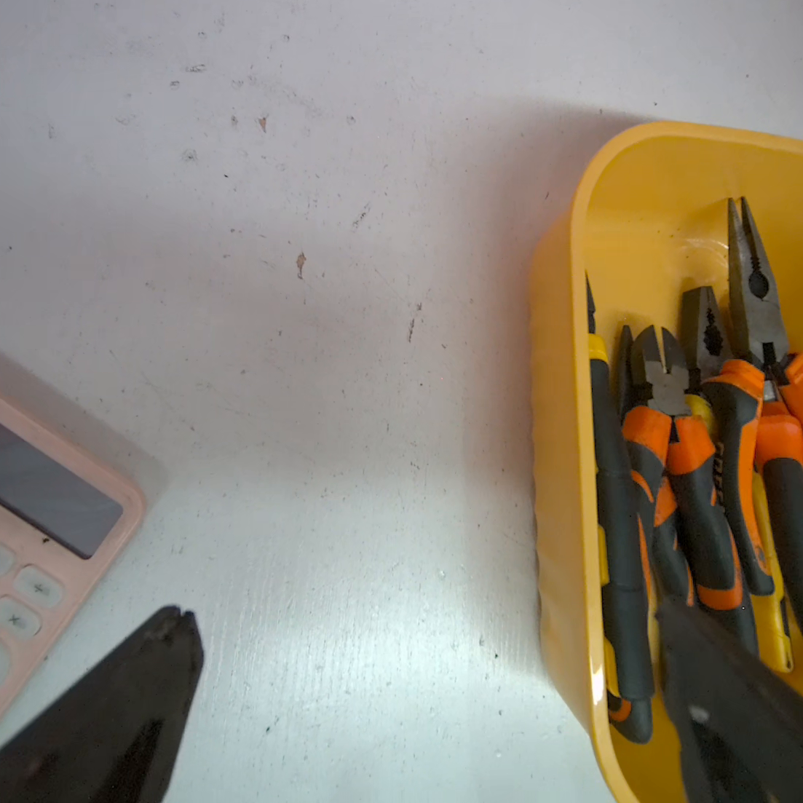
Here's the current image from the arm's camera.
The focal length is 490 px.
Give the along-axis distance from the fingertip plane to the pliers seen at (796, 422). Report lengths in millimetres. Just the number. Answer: 120
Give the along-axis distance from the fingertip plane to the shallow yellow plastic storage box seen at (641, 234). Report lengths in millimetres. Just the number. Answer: 191
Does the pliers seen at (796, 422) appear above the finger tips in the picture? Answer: yes
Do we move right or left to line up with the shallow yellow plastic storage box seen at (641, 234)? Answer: right
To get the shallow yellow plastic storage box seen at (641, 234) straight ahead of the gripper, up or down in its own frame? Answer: up
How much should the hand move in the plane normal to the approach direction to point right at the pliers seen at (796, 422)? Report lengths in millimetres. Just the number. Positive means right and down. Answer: (167, 34)
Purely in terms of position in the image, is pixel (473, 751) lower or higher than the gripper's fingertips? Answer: lower
